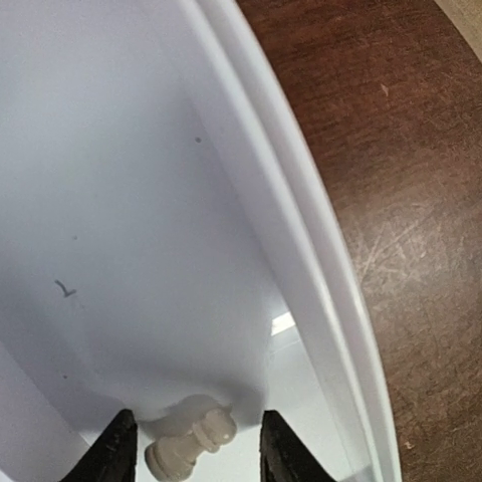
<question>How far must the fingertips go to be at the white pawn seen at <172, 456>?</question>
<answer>13 millimetres.</answer>
